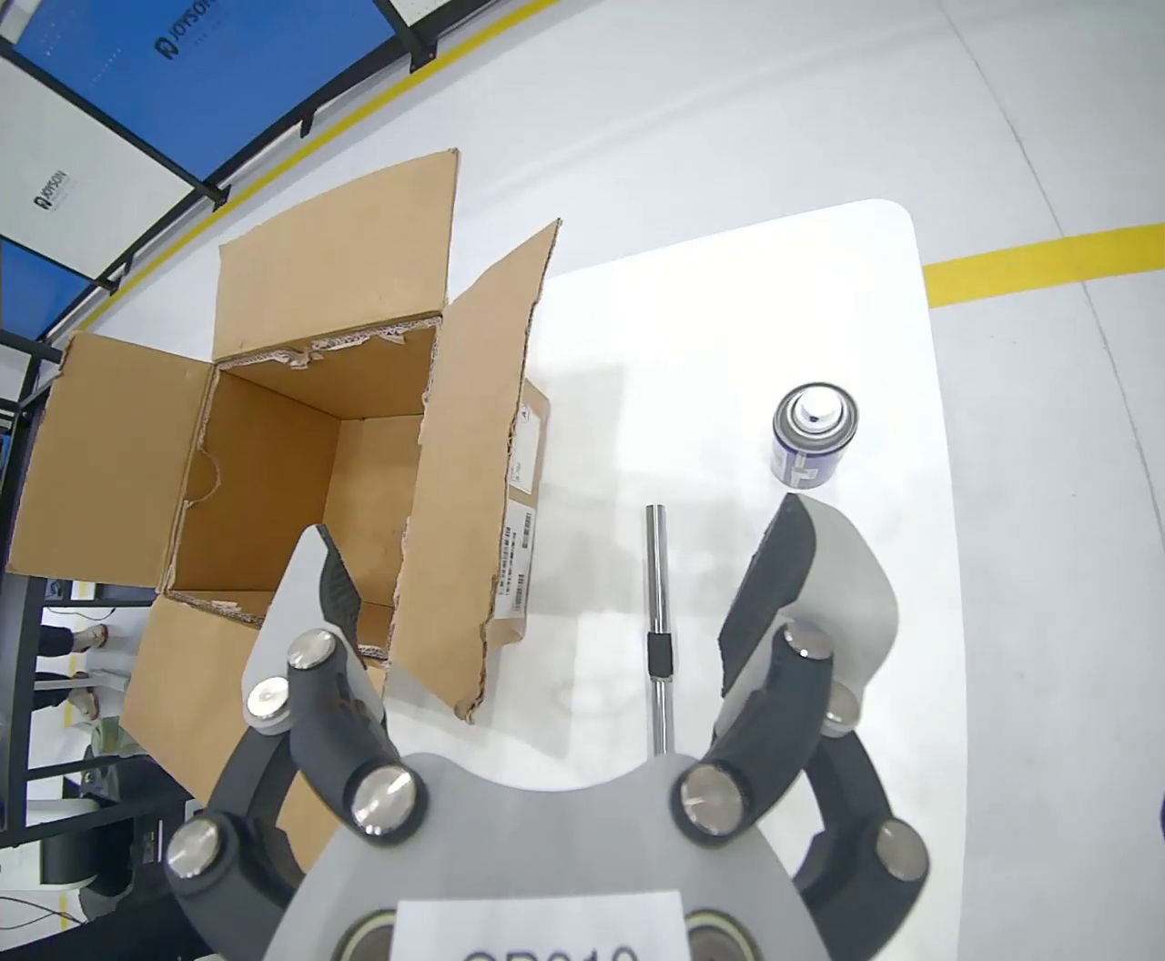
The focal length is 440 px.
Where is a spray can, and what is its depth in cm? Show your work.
Pixel: (812, 432)
Edge pixels: (774, 415), (843, 453)
Apparent size = √((843 − 774)² + (453 − 415)²) = 79 px
Physical size ≈ 4.4 cm
Depth = focal length × physical size / apparent size = 440 × 4.4 / 79 = 24.5 cm
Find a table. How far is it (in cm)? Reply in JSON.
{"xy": [819, 301], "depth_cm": 35.0}
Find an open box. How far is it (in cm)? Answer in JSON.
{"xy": [338, 253], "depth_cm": 33.5}
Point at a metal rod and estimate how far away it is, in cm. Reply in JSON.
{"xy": [659, 581], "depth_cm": 35.9}
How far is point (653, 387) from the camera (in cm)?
39.7
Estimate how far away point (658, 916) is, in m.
0.050
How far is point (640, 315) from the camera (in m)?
0.417
